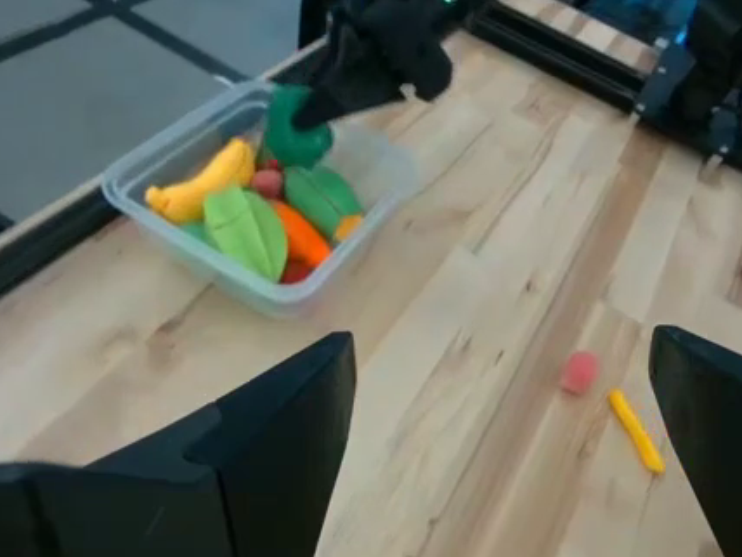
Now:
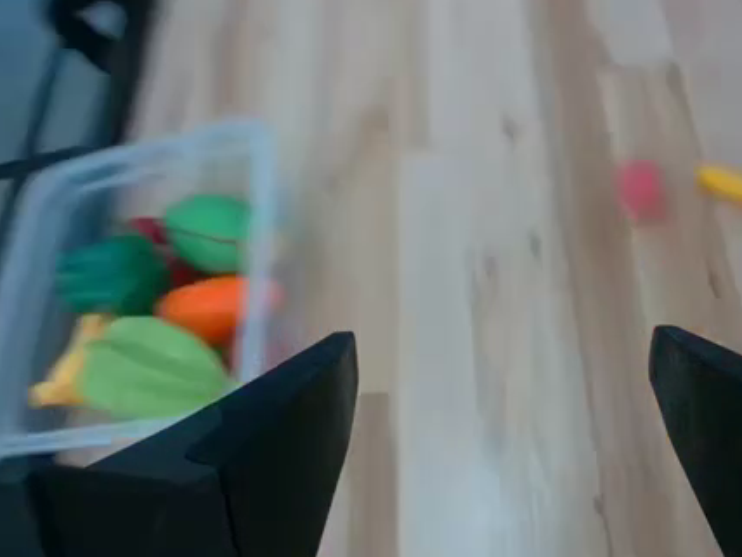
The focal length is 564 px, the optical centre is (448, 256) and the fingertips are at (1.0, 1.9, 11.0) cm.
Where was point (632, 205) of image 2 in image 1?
[568, 376]
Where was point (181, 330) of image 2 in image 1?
[282, 229]
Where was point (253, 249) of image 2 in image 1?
[357, 230]
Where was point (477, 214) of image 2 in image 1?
[479, 313]
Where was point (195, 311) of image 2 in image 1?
[290, 229]
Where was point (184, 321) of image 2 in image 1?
[285, 228]
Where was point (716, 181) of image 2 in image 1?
[620, 401]
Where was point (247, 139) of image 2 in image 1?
[378, 154]
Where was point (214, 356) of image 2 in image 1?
[284, 263]
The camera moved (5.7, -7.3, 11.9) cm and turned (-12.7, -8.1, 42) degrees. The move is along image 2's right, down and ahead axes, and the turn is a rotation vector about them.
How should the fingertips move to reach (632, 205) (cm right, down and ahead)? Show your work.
In image 1: (568, 376)
Lens distortion: small
Without the rotation = (568, 376) rotated by (12.7, 8.1, -42) degrees = (655, 118)
Disparity in y = 118 - 205 = -87 px
Pixels from centre = 118 - 256 = -138 px
Depth = (focal length * move down - pixels from centre * move ahead) / disparity = (564 * (-7.3) - (-138) * 11.9) / (-87) = (-4117.2 - (-1642.2)) / (-87) = -2475 / (-87) = 28.4 cm
Right of the camera = (x - centre x) * depth / focal length = (632 - 448) * 28.4 / 564 = 9.3 cm
Down from the camera = (y - centre y) * depth / focal length = (205 - 256) * 28.4 / 564 = -2.6 cm
From the fingertips = (right, down, depth) - fingertips = (9.3, -2.6, 28.4) - (1.0, 1.9, 11.0) = (8.3, -4.5, 17.4) cm
Between the fingers? no
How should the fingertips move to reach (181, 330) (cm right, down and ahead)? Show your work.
In image 1: (282, 229)
Lens distortion: small
Without the rotation = (282, 229) rotated by (12.7, 8.1, -42) degrees = (338, 204)
Disparity in x = 338 - 181 = 157 px
Pixels from centre = 338 - 448 = -110 px
Depth = (focal length * move right - pixels from centre * move ahead) / disparity = (564 * 5.7 - (-110) * 11.9) / 157 = (3214.8 - (-1309)) / 157 = 4523.8 / 157 = 28.8 cm
Right of the camera: about -13.8 cm
Down from the camera: about 3.8 cm
From the fingertips = (right, down, depth) - fingertips = (-13.8, 3.8, 28.8) - (1.0, 1.9, 11.0) = (-14.8, 1.9, 17.8) cm
Between the fingers? no
